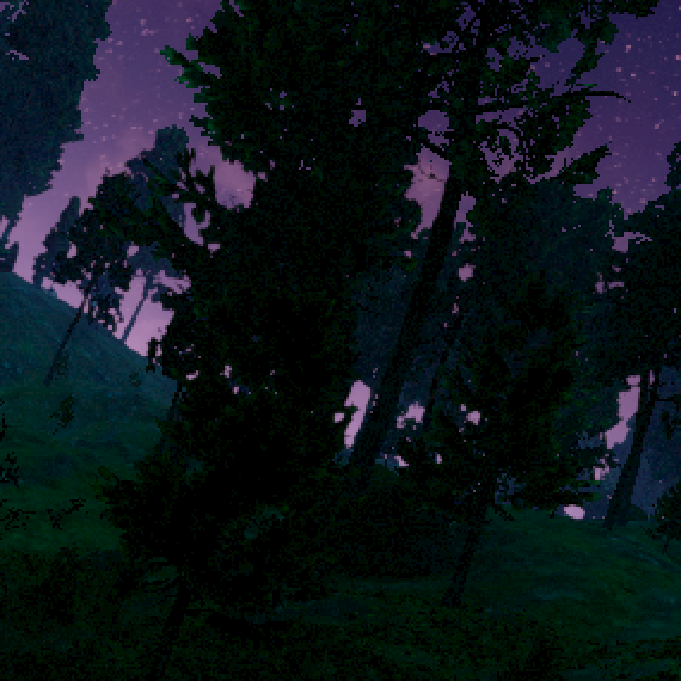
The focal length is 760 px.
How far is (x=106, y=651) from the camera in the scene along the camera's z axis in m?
25.1

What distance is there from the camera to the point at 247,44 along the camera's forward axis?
184ft

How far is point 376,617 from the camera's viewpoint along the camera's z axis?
33427 millimetres

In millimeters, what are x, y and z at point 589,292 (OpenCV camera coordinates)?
(22003, -3796, 78633)

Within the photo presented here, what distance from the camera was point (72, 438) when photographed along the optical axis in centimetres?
6819

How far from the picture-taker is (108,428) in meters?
73.7

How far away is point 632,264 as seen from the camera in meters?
76.9

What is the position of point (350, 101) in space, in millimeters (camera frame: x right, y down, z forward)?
(16, -14609, 51289)

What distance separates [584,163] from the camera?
41.0 metres

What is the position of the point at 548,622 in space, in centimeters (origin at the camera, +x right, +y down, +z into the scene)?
(951, 1348, 3748)

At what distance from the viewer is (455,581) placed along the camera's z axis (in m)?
37.2

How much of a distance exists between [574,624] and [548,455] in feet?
30.6

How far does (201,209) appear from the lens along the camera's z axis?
63816 mm
